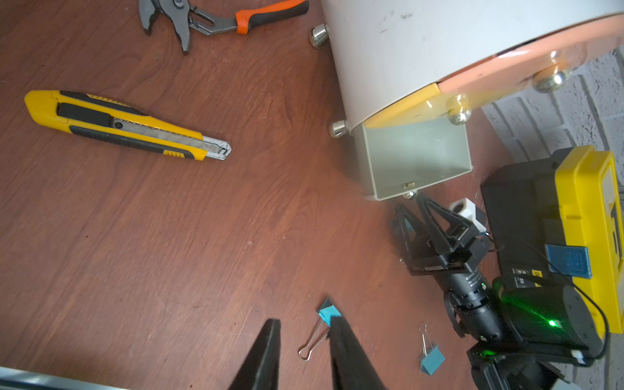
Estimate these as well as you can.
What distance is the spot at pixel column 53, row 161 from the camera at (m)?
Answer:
0.193 meters
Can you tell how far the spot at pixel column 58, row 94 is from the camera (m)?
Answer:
0.184 meters
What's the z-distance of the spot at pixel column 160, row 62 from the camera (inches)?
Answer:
9.1 inches
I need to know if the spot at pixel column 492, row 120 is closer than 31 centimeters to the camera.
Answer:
No
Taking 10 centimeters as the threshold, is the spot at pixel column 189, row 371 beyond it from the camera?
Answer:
Yes
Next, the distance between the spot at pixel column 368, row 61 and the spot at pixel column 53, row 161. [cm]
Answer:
29.3 centimeters
